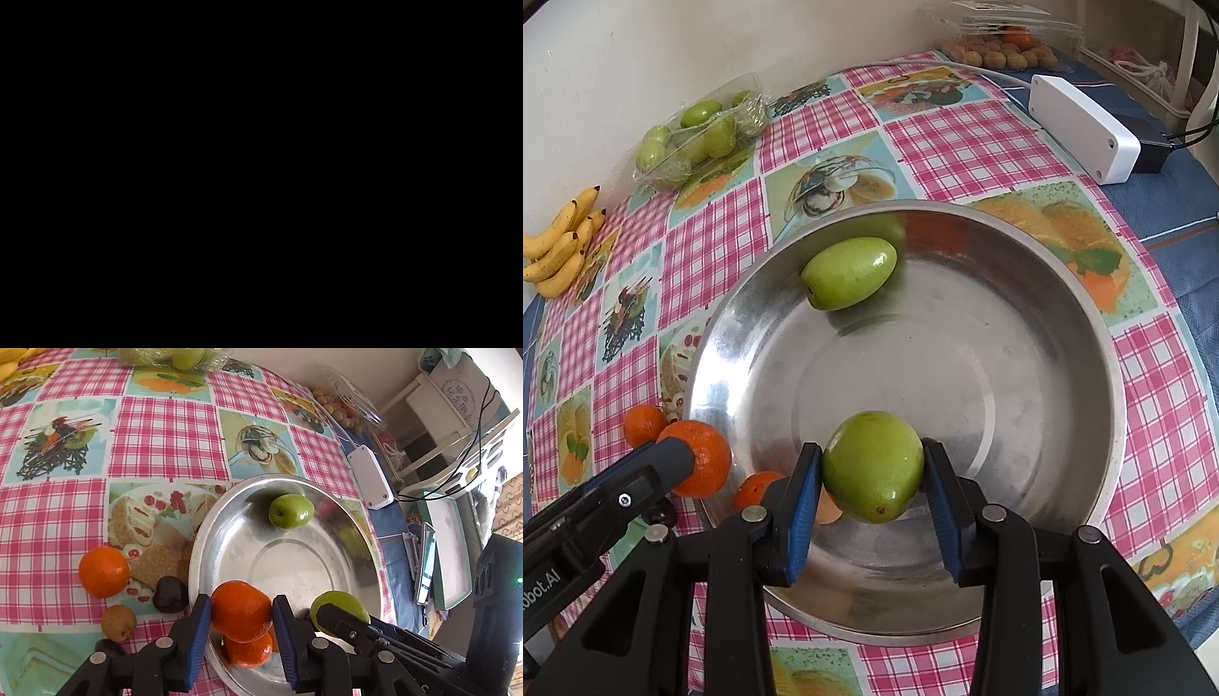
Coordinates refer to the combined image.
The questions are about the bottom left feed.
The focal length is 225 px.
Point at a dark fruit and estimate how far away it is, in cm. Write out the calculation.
Pixel: (170, 595)
Endpoints: (170, 575), (170, 614)
Apparent span = 614 − 575 = 39 px
Real span ≈ 2.8 cm
Distance = focal length × real span / apparent span = 225 × 2.8 / 39 = 16.2 cm
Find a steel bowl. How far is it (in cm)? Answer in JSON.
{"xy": [231, 536], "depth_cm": 20.6}
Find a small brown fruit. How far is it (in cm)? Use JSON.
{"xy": [117, 623], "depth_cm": 12.5}
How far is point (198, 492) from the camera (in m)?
0.210
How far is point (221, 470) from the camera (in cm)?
23.3
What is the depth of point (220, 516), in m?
0.178
